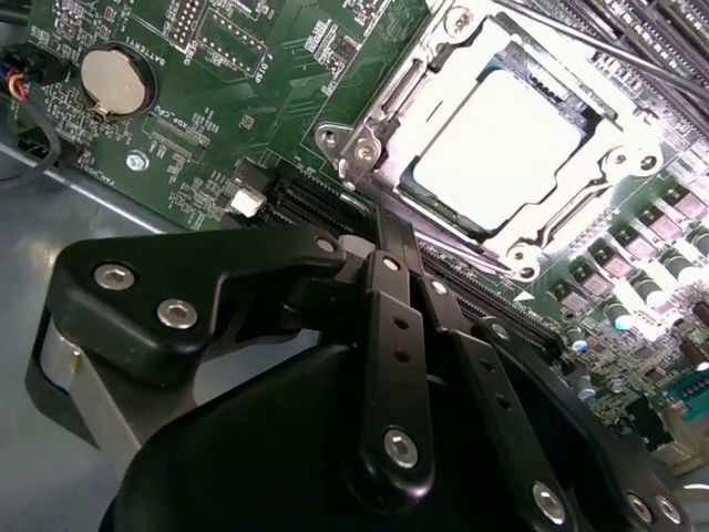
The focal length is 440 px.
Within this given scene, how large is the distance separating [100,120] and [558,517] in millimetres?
160

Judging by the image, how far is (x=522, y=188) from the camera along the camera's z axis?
0.15m

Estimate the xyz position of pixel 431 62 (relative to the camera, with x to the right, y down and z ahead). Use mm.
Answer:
(23, -60, 131)

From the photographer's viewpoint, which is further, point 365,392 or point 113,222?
point 113,222

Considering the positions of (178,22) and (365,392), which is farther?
(178,22)

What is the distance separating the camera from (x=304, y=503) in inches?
2.33

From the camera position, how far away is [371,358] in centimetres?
8.0

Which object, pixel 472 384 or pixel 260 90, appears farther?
pixel 260 90

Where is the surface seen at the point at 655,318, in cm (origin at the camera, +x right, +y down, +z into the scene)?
(13.0, 2.4, 18.6)

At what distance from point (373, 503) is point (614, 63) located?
14.1cm

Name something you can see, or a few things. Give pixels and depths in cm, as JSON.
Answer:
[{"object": "cpu", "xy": [501, 145], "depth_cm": 14.1}]

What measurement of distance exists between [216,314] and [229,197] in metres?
0.09

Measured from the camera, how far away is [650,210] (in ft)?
0.52

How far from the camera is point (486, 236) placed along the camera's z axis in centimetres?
16.2

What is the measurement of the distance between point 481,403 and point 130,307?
65 mm

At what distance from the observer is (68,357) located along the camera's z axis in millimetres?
74

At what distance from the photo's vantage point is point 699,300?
0.18m

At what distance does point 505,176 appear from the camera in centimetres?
14.7
